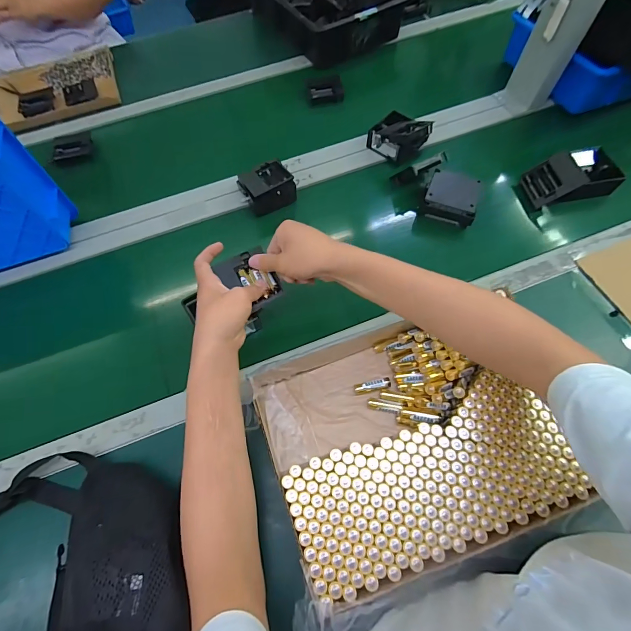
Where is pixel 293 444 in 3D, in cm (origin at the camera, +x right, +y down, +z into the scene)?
(-3.2, 16.8, 46.3)

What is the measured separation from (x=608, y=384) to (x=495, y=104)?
2.310 ft

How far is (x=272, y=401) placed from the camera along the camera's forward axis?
1.589 ft

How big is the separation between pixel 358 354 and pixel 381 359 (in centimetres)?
3.3

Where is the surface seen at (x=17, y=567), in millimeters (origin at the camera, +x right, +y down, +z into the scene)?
(-368, 308, 416)

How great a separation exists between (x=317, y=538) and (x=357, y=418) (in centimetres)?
15.0

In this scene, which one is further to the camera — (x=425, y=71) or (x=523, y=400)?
(x=425, y=71)

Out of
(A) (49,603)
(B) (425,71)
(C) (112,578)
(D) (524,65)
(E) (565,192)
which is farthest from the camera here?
(B) (425,71)

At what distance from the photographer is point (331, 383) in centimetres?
49.8

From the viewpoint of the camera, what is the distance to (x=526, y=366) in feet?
1.221

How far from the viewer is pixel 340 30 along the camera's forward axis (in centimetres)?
80.2

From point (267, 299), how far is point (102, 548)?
32.0 centimetres

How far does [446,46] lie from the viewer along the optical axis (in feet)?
4.024

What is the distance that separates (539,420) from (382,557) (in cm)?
23.8

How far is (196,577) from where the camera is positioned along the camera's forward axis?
0.344 metres

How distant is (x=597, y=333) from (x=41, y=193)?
2.898 ft

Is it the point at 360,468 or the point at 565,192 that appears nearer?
the point at 360,468

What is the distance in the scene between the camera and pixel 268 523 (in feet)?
1.445

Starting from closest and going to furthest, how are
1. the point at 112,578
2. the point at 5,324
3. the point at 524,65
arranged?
1. the point at 112,578
2. the point at 524,65
3. the point at 5,324

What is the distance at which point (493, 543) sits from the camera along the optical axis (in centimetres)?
38.7

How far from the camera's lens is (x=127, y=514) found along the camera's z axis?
1.223 feet

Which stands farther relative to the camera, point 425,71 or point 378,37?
point 425,71

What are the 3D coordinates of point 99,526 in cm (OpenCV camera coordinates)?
(-22.6, 21.8, 35.7)
